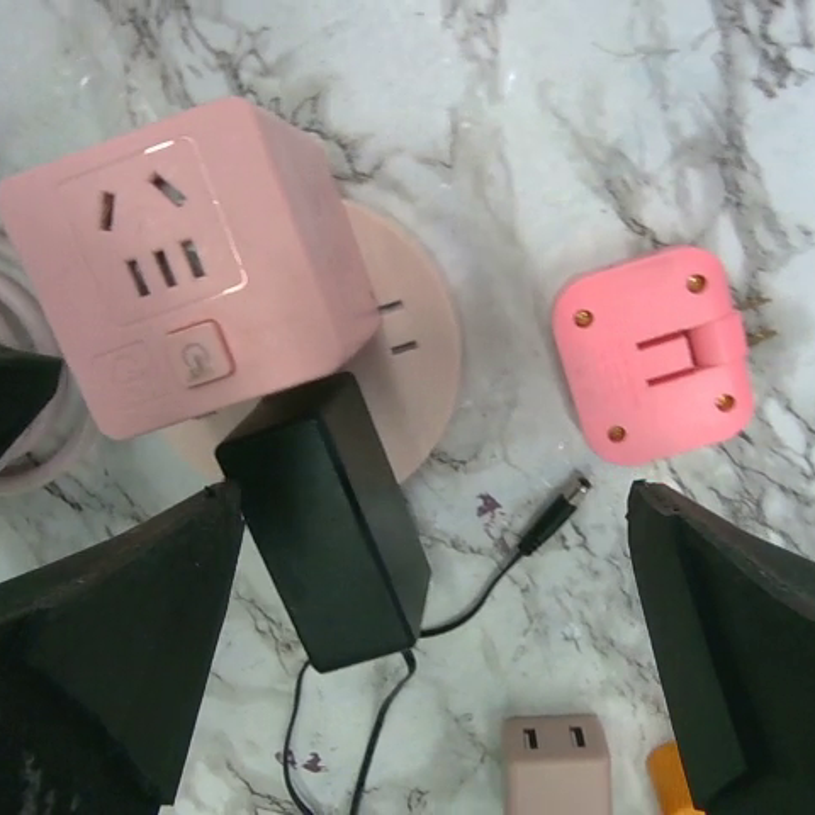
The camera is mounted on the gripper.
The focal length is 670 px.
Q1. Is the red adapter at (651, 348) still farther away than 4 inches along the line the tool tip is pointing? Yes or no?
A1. No

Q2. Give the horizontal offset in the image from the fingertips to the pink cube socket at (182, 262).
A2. 2.1 inches to the left

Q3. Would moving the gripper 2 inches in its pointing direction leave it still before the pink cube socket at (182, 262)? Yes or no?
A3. No

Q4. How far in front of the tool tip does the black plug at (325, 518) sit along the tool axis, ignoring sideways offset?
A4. About 0.3 inches

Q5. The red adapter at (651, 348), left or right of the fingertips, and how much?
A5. 2.6 inches to the right

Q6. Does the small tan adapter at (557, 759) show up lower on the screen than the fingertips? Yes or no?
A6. Yes

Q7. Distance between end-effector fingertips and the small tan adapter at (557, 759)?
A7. About 5.9 inches

